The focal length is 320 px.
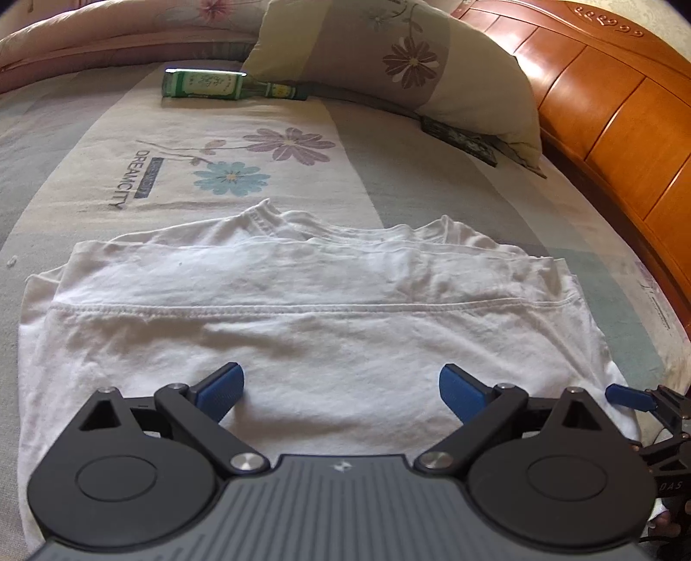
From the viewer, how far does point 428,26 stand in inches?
17.85

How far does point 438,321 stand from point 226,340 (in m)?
0.14

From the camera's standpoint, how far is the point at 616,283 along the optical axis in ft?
1.27

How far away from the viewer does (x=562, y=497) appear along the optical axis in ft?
0.14

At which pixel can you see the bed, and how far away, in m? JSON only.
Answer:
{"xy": [388, 173], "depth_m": 0.368}

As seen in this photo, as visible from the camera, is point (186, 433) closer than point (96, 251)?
Yes

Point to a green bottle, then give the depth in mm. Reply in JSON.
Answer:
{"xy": [216, 85], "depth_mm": 399}

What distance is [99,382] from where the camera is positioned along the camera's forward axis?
5.05 inches

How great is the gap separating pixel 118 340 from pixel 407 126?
1.808 feet

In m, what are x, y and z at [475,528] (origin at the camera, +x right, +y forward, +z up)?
(0.023, 0.041, -0.041)

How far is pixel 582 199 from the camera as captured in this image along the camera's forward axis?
63.5 centimetres

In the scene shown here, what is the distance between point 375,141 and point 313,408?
38.7 cm

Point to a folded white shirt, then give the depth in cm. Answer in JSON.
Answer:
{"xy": [302, 328], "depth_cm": 18.2}

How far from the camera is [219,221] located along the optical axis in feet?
0.77

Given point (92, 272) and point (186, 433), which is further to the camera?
point (92, 272)

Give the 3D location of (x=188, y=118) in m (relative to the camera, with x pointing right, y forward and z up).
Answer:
(-0.206, 0.352, 0.231)

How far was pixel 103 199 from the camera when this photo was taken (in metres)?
0.22

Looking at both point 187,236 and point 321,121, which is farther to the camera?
point 321,121

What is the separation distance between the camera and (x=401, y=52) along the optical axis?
1.504ft

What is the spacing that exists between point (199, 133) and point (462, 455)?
40.8cm
